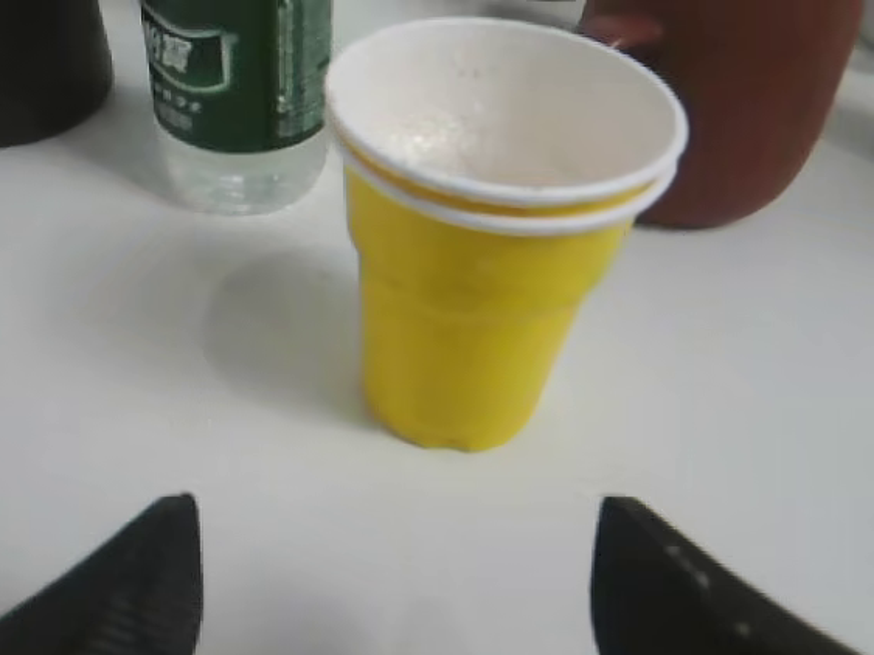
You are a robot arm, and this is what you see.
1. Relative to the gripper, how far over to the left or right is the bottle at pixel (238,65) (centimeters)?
Close to 4.3 cm to the left.
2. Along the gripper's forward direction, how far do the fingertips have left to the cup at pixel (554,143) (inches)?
The cup at pixel (554,143): 3.3 in.
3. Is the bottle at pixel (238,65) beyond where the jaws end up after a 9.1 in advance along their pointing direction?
Nope
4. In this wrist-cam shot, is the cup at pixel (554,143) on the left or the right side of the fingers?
Going by the photo, right.
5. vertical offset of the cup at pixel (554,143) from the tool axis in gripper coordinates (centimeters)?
Move 5.6 cm up.
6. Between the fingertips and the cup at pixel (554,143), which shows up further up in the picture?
In the picture, the cup at pixel (554,143) appears further up.
